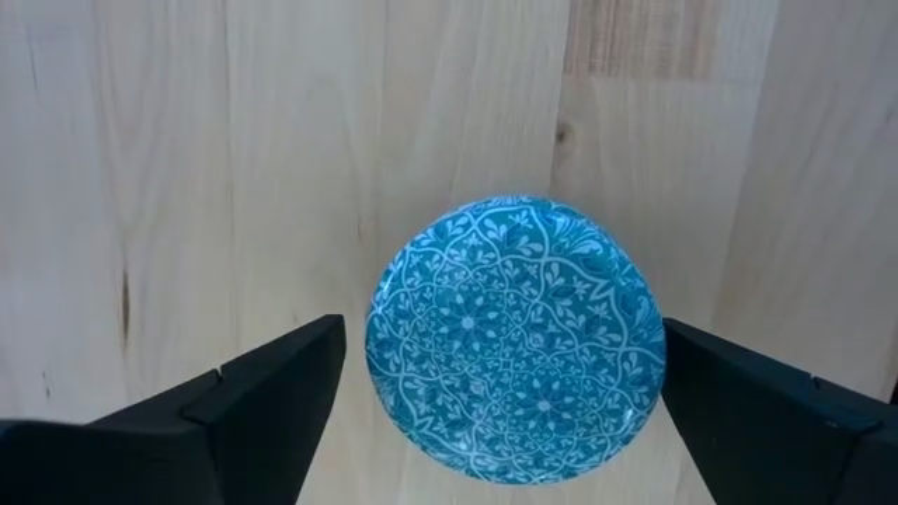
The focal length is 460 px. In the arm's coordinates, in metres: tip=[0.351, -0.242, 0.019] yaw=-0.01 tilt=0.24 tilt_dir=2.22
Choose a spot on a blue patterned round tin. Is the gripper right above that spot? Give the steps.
Blue patterned round tin: at (515, 341)
Spot straight below the gripper: (495, 335)
Offset right in the picture ≈ 0.005 m
Offset up in the picture ≈ 0.003 m
Picture right, in the arm's axes = (cos(yaw), sin(yaw)) = (cos(-0.01), sin(-0.01)) = (1.000, -0.010)
Picture up, in the arm's axes = (-sin(yaw), cos(yaw)) = (0.010, 1.000)
Move = offset right × picture right + offset up × picture up = 0.005 × (1.000, -0.010) + 0.003 × (0.010, 1.000) = (0.005, 0.003) m
New position = tip + move = (0.351, -0.242) + (0.005, 0.003) = (0.356, -0.239) m
Distance to move = √(0.005² + 0.003²) = 0.006 m
Lined up (within 0.02 m)? 0.006 < 0.02, so yes
